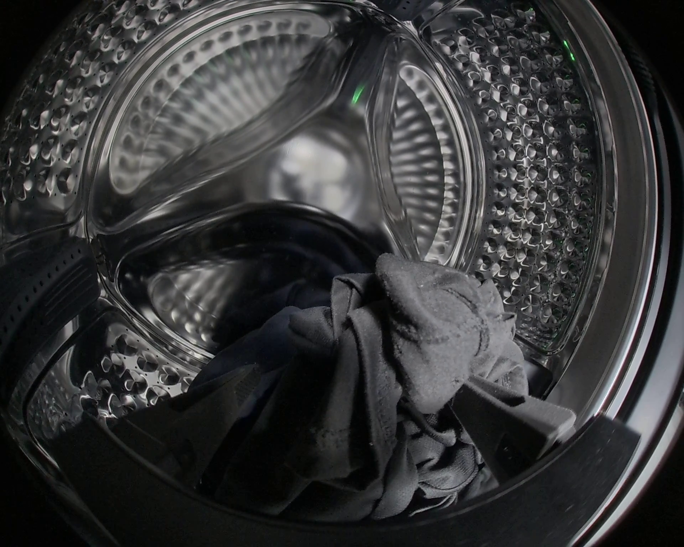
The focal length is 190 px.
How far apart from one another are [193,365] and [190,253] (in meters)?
0.147

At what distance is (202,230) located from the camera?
131mm

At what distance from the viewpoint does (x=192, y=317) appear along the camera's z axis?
169 millimetres

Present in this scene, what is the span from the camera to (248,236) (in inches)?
5.68

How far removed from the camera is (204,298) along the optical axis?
166 mm

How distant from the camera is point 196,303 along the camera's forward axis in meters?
0.165

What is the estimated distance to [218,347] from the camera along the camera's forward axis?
19.3cm

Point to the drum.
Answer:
(527, 142)

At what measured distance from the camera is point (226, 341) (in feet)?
0.631

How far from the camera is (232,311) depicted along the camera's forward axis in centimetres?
18.2

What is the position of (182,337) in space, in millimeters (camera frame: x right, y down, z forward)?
(-186, 76, 170)

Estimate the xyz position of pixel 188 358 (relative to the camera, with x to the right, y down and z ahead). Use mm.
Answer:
(-188, 105, 174)
